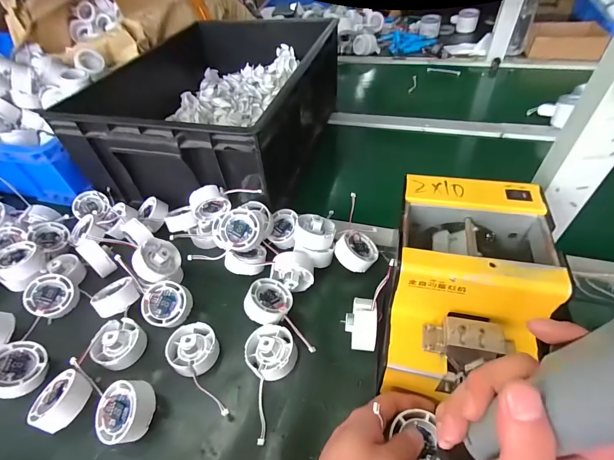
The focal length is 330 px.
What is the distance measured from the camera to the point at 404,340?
11.37 inches

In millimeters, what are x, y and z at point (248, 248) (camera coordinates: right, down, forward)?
(-75, 24, 421)

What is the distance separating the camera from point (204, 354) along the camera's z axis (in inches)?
14.27

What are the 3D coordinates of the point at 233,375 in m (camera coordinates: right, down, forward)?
(-0.082, 0.162, 0.360)

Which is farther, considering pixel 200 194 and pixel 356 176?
pixel 356 176

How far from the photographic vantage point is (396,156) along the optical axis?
3.906 ft

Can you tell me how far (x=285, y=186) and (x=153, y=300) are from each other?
0.263 m

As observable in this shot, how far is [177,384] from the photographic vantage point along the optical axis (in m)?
0.365

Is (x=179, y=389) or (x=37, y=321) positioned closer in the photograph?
(x=179, y=389)

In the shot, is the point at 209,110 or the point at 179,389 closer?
the point at 179,389

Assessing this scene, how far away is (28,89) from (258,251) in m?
0.488

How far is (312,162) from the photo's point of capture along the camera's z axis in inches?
26.30

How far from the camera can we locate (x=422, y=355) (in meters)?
0.280

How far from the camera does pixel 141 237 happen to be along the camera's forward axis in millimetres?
464

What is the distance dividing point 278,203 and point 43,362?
1.172ft

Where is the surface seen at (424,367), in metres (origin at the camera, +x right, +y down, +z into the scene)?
(0.100, 0.117, 0.277)

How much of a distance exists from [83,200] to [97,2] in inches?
23.95

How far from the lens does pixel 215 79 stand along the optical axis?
31.16 inches

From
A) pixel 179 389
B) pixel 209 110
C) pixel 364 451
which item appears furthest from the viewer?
pixel 209 110

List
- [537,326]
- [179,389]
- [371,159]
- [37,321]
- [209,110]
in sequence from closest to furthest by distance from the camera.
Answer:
[537,326], [179,389], [37,321], [209,110], [371,159]

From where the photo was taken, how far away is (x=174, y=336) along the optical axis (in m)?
0.373

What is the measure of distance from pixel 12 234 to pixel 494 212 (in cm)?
66.2

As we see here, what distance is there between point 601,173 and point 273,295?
1.160 ft
